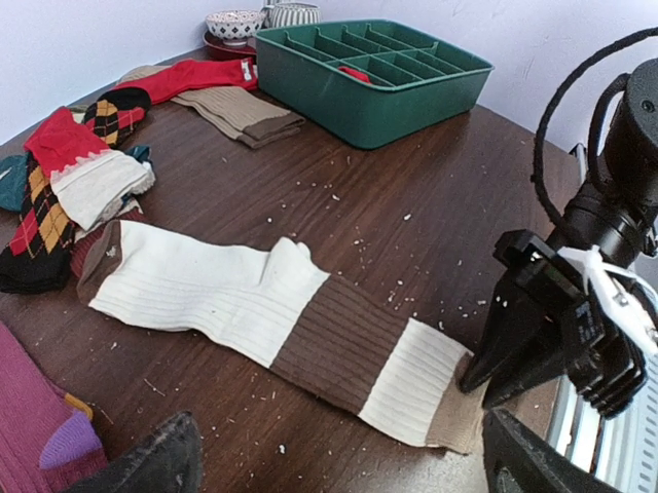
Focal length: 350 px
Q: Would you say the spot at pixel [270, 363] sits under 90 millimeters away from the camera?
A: no
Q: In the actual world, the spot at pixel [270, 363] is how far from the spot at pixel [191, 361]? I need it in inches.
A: 2.0
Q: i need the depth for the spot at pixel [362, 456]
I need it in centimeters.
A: 18.0
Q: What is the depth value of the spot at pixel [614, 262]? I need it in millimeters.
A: 155
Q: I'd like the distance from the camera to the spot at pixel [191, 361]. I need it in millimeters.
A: 201
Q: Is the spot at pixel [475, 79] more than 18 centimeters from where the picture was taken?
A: yes
